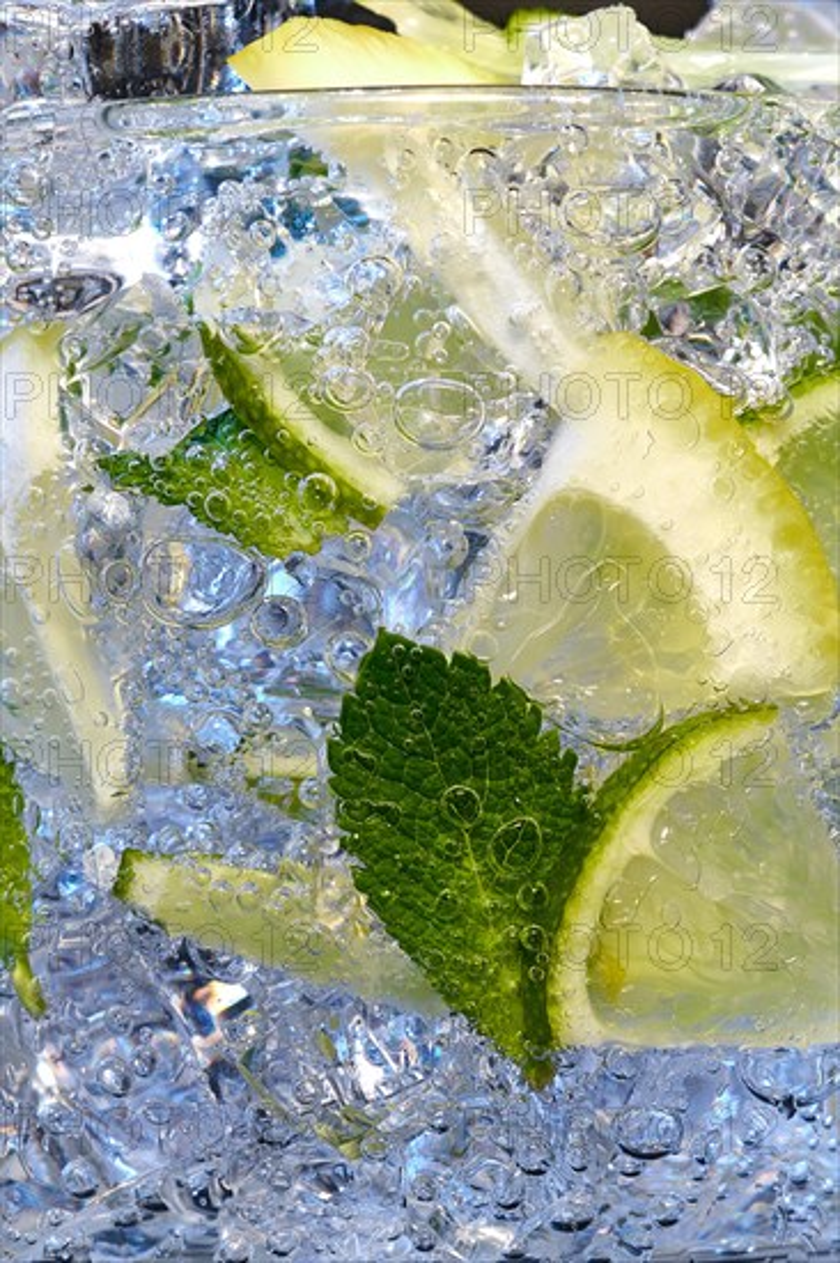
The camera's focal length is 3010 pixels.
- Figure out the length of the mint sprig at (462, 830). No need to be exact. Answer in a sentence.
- The estimate for the length of the mint sprig at (462, 830) is 5 cm.
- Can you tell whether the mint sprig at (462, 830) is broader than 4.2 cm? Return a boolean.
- False
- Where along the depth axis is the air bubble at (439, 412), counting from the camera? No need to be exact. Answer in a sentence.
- Measured from the camera, the air bubble at (439, 412) is 32 cm away.
